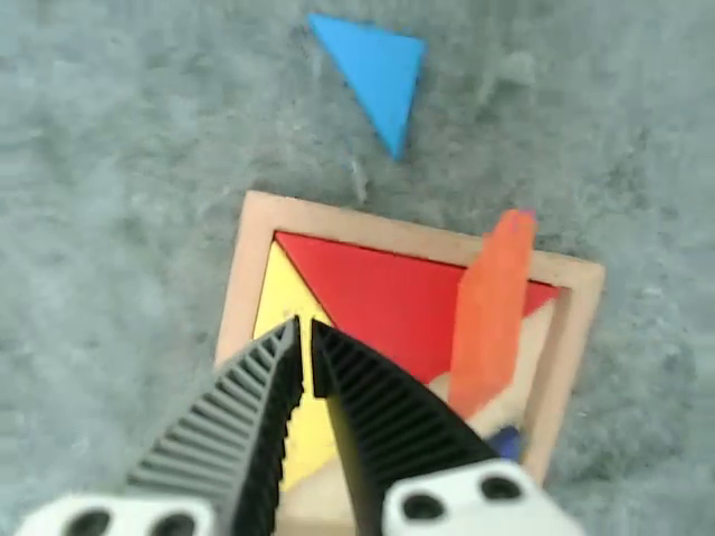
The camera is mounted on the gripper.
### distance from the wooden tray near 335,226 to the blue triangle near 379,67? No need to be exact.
5 centimeters

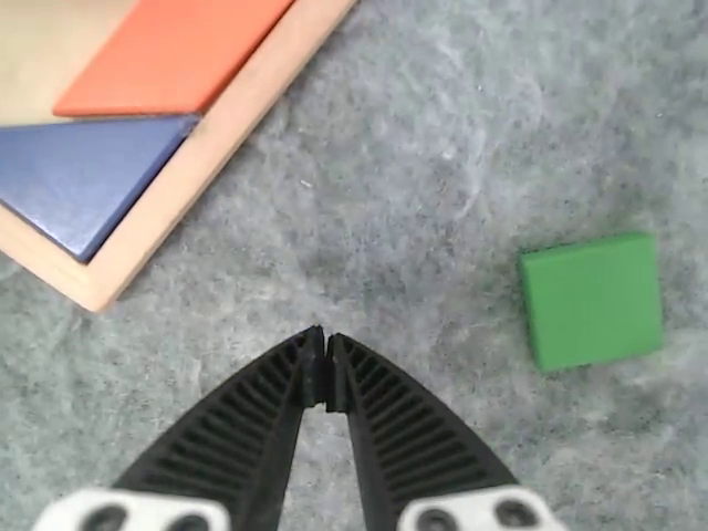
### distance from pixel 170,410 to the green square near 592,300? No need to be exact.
13 centimeters

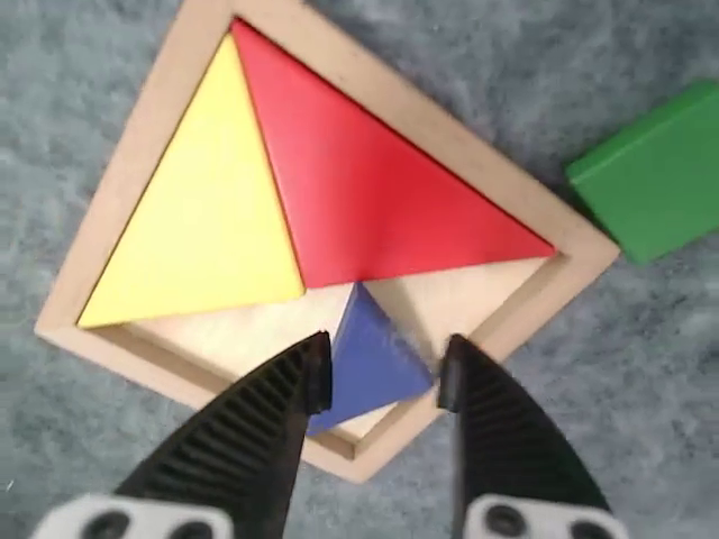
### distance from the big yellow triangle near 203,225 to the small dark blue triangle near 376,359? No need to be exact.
6 centimeters

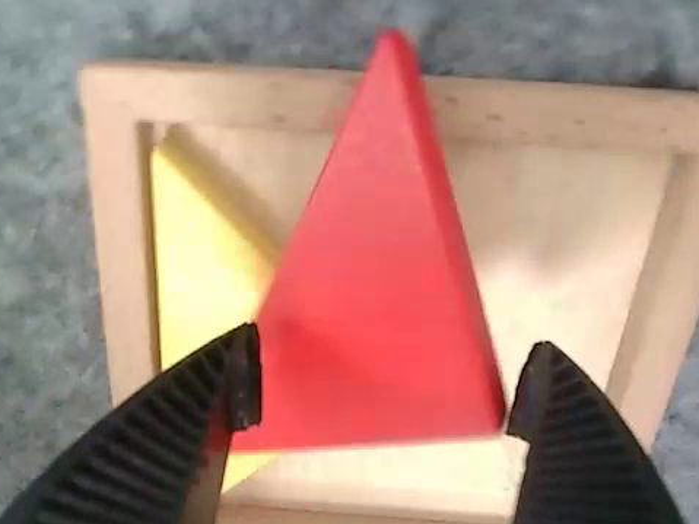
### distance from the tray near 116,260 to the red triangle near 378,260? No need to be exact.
6 centimeters

